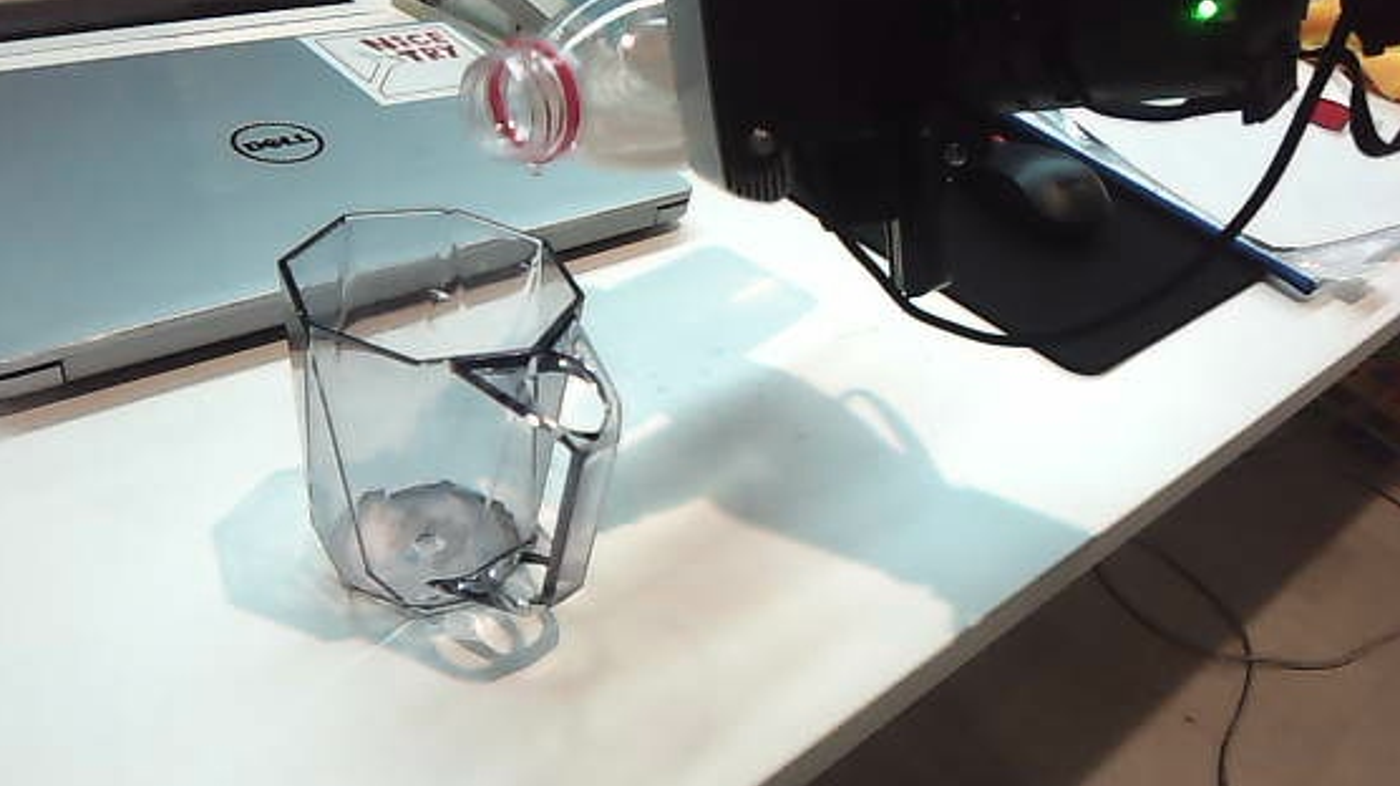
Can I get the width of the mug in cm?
8.8 cm
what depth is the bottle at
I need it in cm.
33.3 cm
